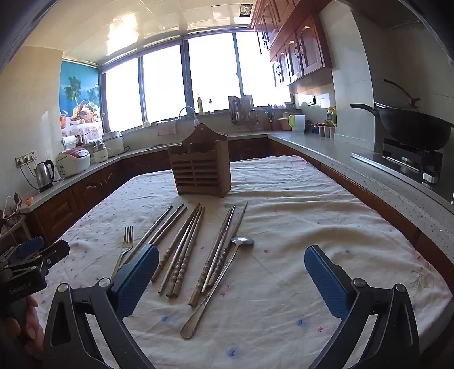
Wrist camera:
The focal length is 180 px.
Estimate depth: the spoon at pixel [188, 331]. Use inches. 5.3
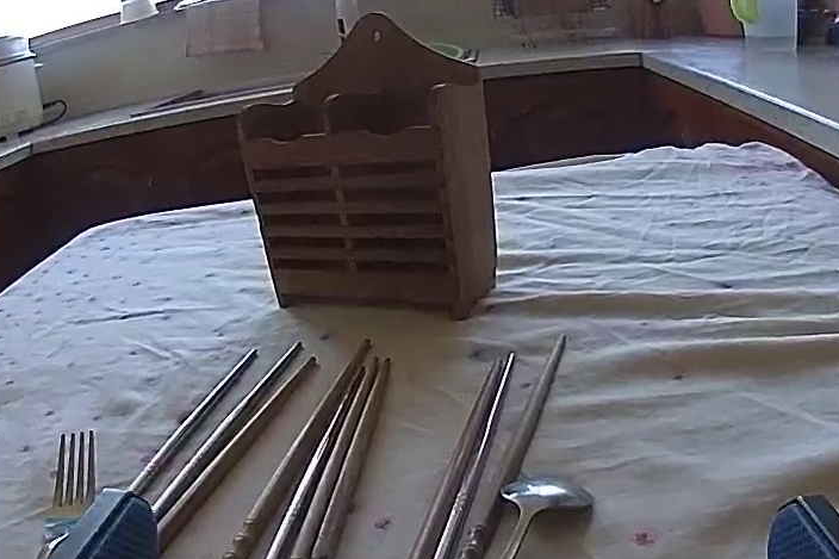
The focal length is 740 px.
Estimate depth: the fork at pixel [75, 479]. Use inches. 12.3
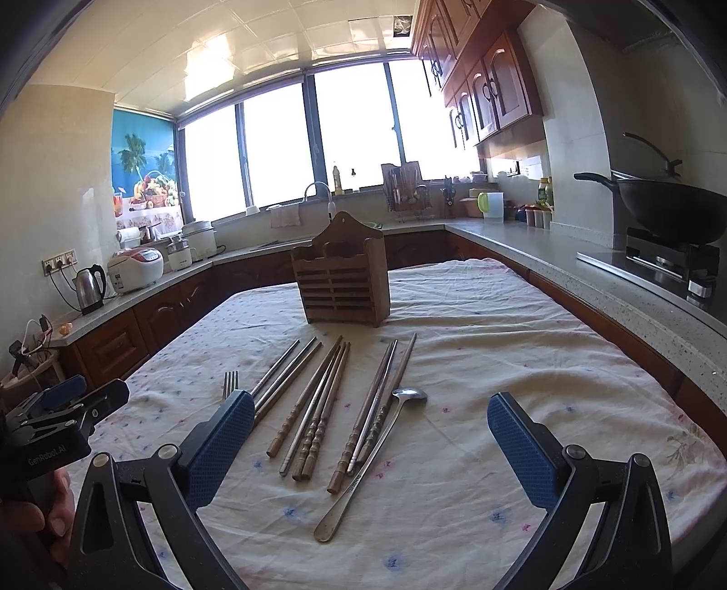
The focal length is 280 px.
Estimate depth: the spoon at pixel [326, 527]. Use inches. 5.7
